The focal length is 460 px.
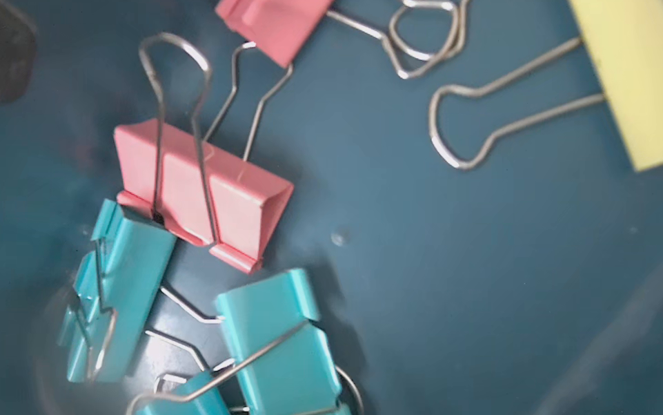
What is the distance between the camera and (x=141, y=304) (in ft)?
0.435

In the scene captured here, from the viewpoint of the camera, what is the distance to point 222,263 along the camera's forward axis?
139mm

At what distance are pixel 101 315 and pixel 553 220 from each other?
4.86 inches

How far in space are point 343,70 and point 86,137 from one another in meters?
0.074

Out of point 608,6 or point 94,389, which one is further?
point 94,389

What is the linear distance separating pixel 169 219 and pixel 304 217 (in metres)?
0.041

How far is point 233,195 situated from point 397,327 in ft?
0.182

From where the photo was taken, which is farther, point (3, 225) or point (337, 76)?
point (337, 76)

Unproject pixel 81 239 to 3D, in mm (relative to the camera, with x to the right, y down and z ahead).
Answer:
(-80, 9, 135)

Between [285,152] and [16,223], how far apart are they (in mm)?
78

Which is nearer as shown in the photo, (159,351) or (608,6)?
(608,6)

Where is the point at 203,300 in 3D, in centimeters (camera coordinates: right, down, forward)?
(-4.1, 2.7, 14.0)

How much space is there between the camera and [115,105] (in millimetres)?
124

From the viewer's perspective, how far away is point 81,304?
133 millimetres

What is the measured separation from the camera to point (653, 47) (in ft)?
0.370

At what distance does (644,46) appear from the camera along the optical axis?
11.4 centimetres

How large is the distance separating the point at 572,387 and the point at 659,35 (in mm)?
73

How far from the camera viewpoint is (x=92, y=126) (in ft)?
0.397

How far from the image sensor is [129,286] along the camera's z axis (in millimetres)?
129

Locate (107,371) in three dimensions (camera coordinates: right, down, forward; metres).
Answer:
(-0.071, 0.048, 0.131)

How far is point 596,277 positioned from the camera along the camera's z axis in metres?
0.125
